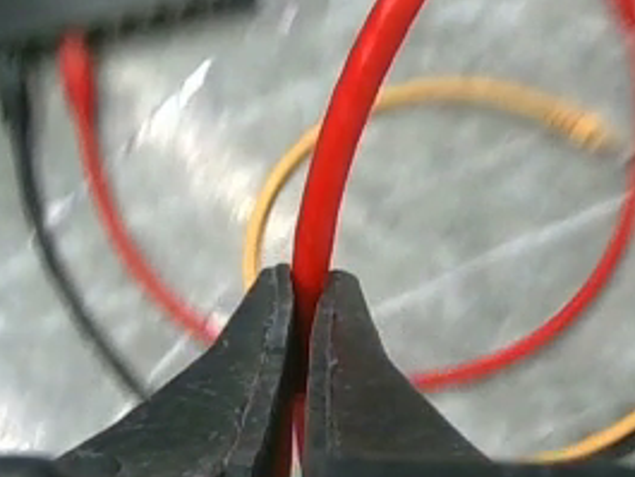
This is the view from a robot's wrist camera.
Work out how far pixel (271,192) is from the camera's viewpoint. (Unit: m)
0.408 metres
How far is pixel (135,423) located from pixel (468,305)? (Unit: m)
0.321 metres
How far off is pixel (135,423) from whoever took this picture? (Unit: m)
0.088 metres
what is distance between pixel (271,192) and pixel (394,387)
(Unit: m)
0.315 metres
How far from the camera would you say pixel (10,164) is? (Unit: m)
0.418 metres
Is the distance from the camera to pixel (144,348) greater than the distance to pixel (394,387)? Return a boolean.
True
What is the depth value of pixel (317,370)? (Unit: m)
0.101 metres
